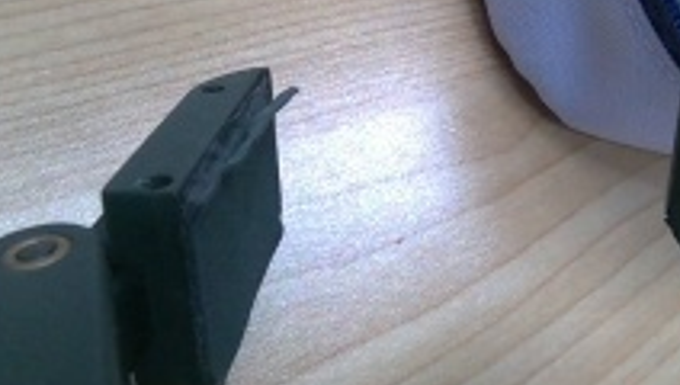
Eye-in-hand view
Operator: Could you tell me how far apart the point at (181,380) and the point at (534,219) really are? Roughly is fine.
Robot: 3 in
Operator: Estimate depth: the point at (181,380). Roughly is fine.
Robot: 3 in
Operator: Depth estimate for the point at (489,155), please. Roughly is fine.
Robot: 6 in
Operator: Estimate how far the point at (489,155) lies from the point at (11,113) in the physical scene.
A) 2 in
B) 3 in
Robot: B)
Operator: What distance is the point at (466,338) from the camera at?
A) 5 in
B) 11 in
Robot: A)
